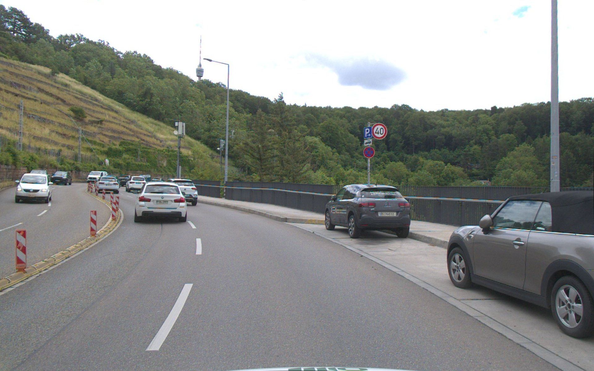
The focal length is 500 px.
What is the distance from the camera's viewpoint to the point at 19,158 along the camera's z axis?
163ft

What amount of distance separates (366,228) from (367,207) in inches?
41.8

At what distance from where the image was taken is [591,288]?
4916mm

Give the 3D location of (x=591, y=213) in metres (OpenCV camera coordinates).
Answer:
(3.05, 0.31, 5.26)

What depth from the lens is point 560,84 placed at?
13.0m

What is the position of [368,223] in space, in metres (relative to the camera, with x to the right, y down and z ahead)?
(1.84, 1.08, 13.85)

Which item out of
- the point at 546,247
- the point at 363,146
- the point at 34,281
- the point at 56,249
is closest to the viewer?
the point at 546,247

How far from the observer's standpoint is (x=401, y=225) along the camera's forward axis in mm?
14224

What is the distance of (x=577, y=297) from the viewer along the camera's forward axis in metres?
5.12

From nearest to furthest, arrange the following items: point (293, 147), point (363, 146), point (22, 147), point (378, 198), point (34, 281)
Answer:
point (34, 281) < point (378, 198) < point (363, 146) < point (293, 147) < point (22, 147)

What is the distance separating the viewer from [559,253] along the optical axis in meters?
5.36

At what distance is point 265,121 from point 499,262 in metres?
48.5

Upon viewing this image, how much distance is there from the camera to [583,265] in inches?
198

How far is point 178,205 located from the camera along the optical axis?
1745cm

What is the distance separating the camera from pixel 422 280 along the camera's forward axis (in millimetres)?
7911

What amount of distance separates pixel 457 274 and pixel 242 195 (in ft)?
93.6

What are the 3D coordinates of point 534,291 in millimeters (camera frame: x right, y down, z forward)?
(2712, 1209, 5834)

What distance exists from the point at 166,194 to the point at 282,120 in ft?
101

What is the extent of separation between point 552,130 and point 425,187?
6.80 metres

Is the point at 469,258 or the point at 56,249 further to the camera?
the point at 56,249

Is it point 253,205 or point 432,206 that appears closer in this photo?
point 432,206

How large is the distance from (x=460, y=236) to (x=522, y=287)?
165cm

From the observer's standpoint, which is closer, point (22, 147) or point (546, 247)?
point (546, 247)
